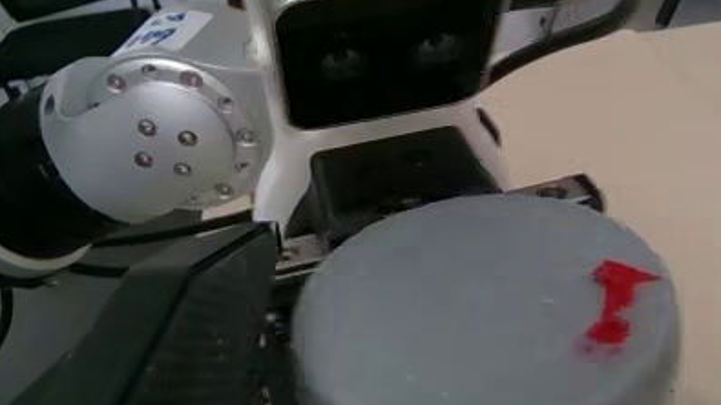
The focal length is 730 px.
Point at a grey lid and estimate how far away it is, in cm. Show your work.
Location: (453, 380)
Edge pixels: (304, 381), (675, 308)
Apparent span = √((675 - 304)² + (381 - 308)²) = 378 px
True span ≈ 4.0 cm
Depth = focal length · true span / apparent span = 730 · 4.0 / 378 = 7.7 cm
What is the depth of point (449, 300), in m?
0.082
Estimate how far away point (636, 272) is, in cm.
8.4
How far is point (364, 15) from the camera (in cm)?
11.7
